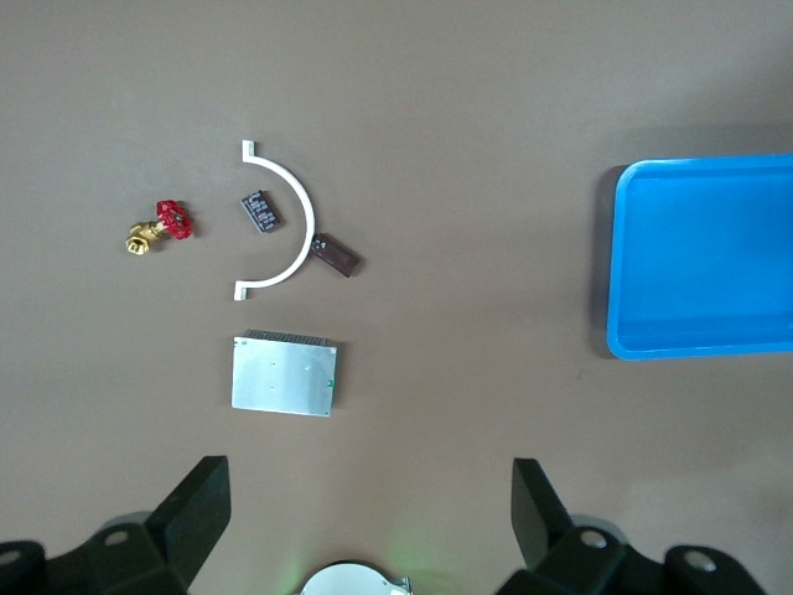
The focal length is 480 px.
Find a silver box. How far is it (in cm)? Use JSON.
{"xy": [285, 372], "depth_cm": 62.0}
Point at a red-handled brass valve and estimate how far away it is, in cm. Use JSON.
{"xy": [175, 223], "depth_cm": 56.9}
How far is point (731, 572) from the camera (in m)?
0.092
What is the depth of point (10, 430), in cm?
65.9
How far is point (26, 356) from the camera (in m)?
0.637
